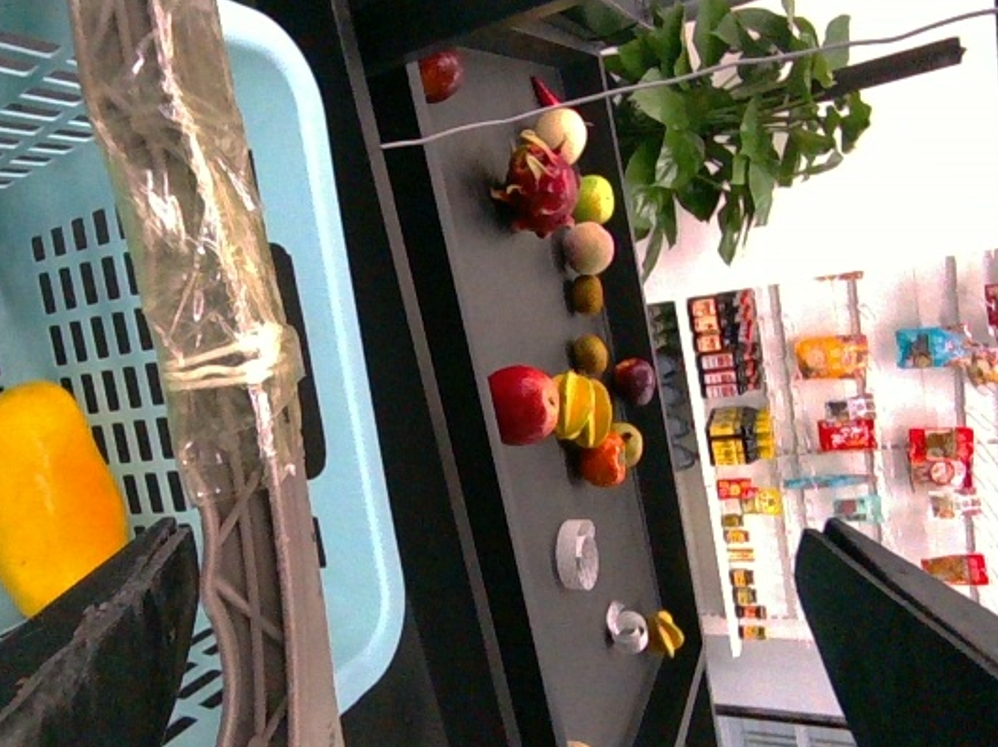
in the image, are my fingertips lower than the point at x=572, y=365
Yes.
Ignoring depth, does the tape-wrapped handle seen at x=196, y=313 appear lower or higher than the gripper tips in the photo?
The tape-wrapped handle seen at x=196, y=313 is higher in the photo.
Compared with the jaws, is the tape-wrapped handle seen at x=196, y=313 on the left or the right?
Confirmed: left.
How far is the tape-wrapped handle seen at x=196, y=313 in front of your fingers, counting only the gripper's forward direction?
Close to 16 mm.
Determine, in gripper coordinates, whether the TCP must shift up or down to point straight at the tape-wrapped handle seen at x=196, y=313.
Shift up.
